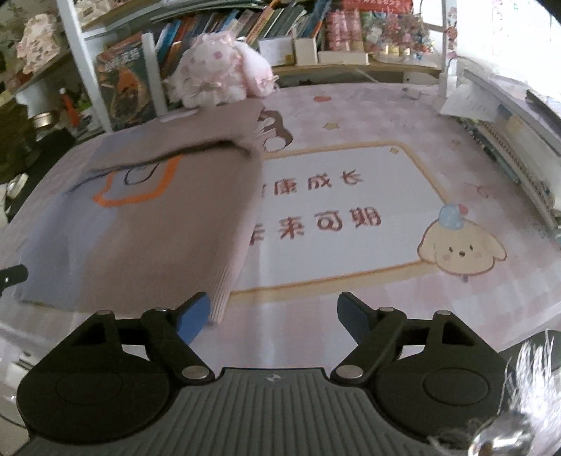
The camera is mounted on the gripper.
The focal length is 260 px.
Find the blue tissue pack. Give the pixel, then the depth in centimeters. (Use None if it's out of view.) None
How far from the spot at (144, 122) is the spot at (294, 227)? 51.7 cm
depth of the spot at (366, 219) 23.1 cm
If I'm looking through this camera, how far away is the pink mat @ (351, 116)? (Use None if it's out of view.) 39.0 cm
